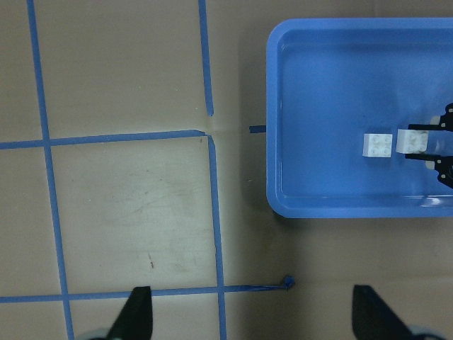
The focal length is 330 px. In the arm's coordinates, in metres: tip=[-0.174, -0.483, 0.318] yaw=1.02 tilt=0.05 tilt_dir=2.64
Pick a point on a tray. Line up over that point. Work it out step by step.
Tray: pixel (319, 106)
Where the gripper would land: (239, 197)
Error right in the image ≈ 0.115 m
Error up in the image ≈ 0.129 m
Image right, in the arm's axes = (cos(yaw), sin(yaw)) = (cos(1.02), sin(1.02)) = (0.523, 0.852)
Image up, in the arm's axes = (-sin(yaw), cos(yaw)) = (-0.852, 0.523)
Move = error right * image right + error up * image up = 0.115 * (0.523, 0.852) + 0.129 * (-0.852, 0.523) = (-0.050, 0.165) m
Target = tip + move = (-0.174, -0.483) + (-0.050, 0.165) = (-0.224, -0.318) m
Distance to move = sqrt((-0.050)^2 + 0.165^2) = 0.172 m
Lined up before moving (within 0.02 m)? 0.172 >= 0.02, so no
